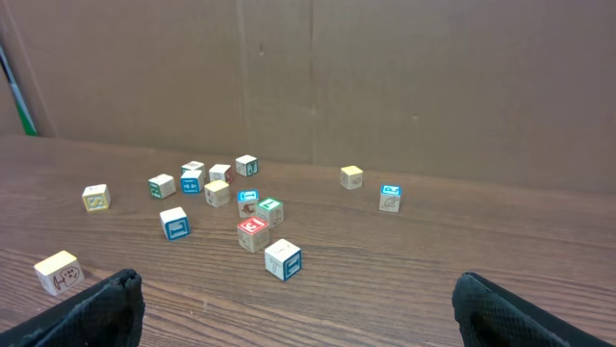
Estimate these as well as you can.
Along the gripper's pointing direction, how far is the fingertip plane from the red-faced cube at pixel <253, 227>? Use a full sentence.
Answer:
The forward offset of the red-faced cube at pixel <253, 227> from the gripper's fingertips along the tool axis is 10.2in.
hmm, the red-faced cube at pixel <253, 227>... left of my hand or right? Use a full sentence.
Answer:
To reach the red-faced cube at pixel <253, 227>, the hand has to go left.
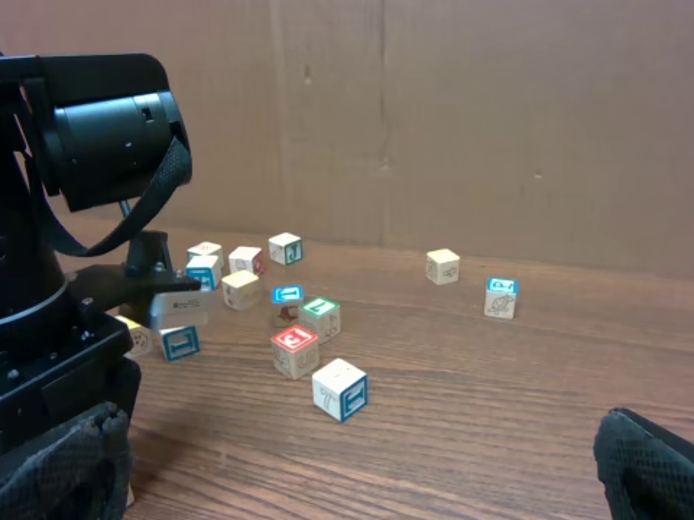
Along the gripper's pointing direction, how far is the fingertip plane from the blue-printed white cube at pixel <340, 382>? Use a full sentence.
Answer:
The forward offset of the blue-printed white cube at pixel <340, 382> from the gripper's fingertips along the tool axis is 8.2in.
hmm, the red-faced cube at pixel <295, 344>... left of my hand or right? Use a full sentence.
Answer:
To reach the red-faced cube at pixel <295, 344>, the hand has to go left.
